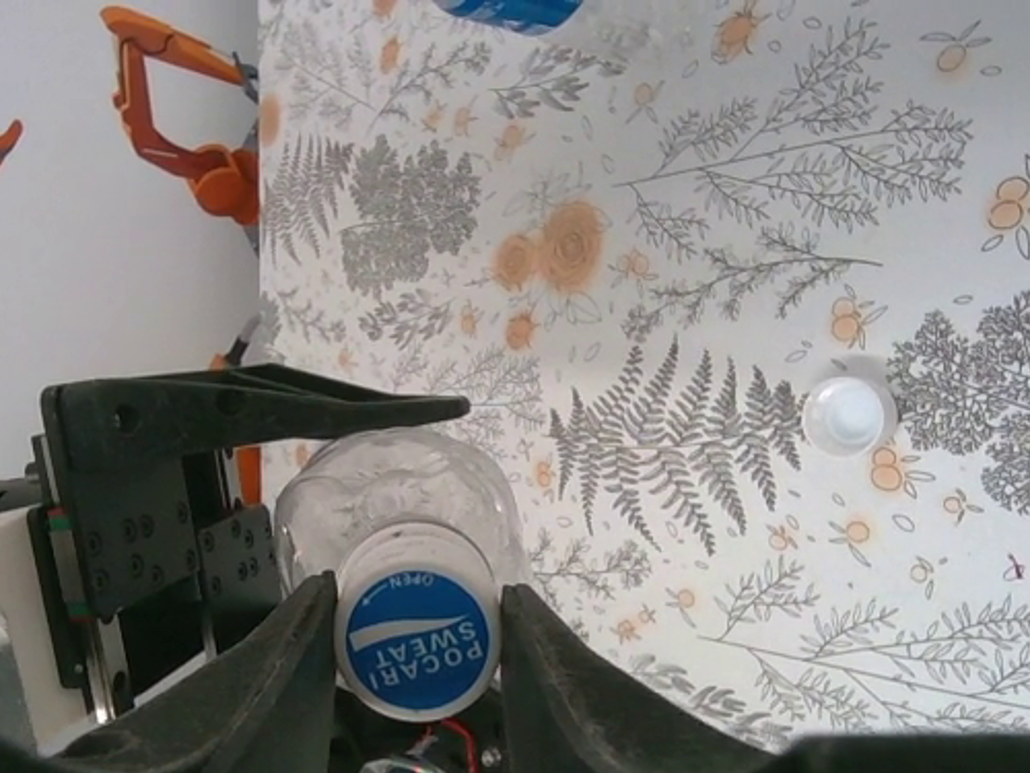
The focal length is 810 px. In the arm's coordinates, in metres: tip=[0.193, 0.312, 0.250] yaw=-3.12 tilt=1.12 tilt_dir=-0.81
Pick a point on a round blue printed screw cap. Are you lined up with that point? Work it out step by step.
Round blue printed screw cap: at (421, 646)
Spot straight below the gripper: (966, 491)
Offset right in the picture ≈ 0.011 m (measured parallel to the ground, though from here the point appears left of the landing spot)
Offset up in the picture ≈ -0.005 m
Picture right, in the arm's axes = (cos(yaw), sin(yaw)) = (cos(-3.12), sin(-3.12)) = (-1.000, -0.022)
Picture up, in the arm's axes = (-sin(yaw), cos(yaw)) = (0.022, -1.000)
Move = offset right × picture right + offset up × picture up = 0.011 × (-1.000, -0.022) + (-0.005) × (0.022, -1.000) = (-0.011, 0.005) m
Target = tip + move = (0.193, 0.312) + (-0.011, 0.005) = (0.182, 0.317) m
Distance to move = √((-0.011)² + 0.005²) = 0.012 m
Lined up (within 0.02 m)? 0.012 < 0.02, so yes
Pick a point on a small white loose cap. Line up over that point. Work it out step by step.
Small white loose cap: at (847, 413)
Spot straight below the gripper: (966, 491)
Offset right in the picture ≈ -0.043 m
Offset up in the picture ≈ 0.026 m
Picture right, in the arm's axes = (cos(yaw), sin(yaw)) = (cos(-3.12), sin(-3.12)) = (-1.000, -0.022)
Picture up, in the arm's axes = (-sin(yaw), cos(yaw)) = (0.022, -1.000)
Move = offset right × picture right + offset up × picture up = -0.043 × (-1.000, -0.022) + 0.026 × (0.022, -1.000) = (0.044, -0.025) m
Target = tip + move = (0.193, 0.312) + (0.044, -0.025) = (0.237, 0.287) m
Distance to move = √(0.044² + (-0.025)²) = 0.051 m
Lined up already (within 0.02 m)? 0.051 ≥ 0.02, so no
